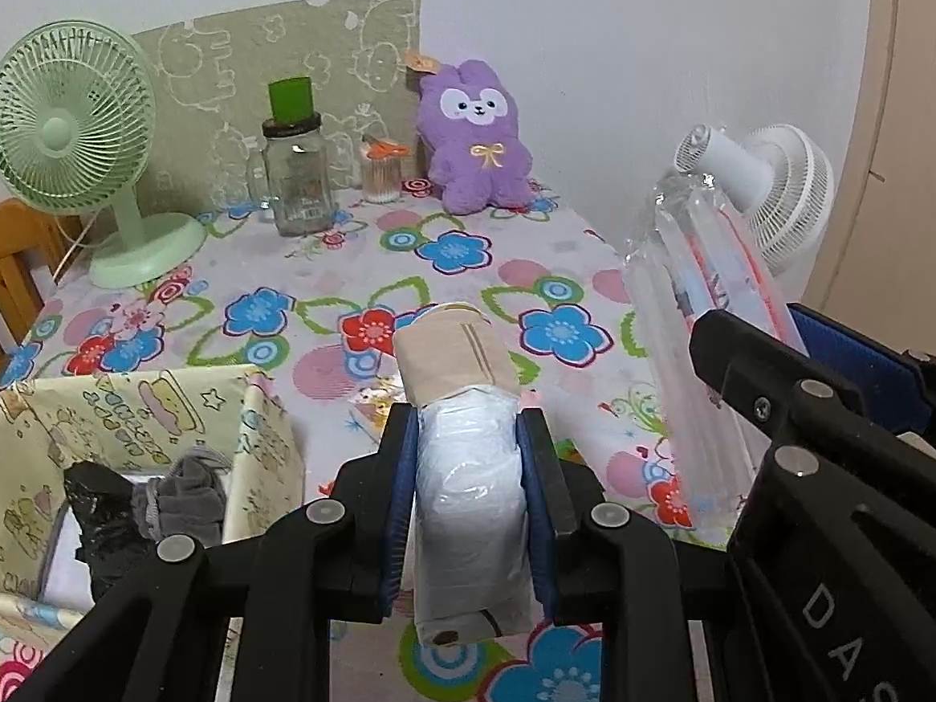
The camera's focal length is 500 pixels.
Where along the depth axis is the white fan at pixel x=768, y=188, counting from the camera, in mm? 679 millimetres from the camera.
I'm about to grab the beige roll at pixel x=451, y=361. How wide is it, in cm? About 3.0 centimetres, judging by the image.
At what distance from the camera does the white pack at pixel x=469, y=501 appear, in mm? The white pack at pixel x=469, y=501 sits about 95 millimetres away.
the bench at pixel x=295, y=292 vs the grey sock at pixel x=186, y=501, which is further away The bench, it's more distant.
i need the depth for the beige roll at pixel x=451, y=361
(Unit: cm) Depth: 12.4 centimetres.
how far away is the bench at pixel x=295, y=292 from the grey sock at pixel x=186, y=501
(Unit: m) Somewhere around 0.276 metres.
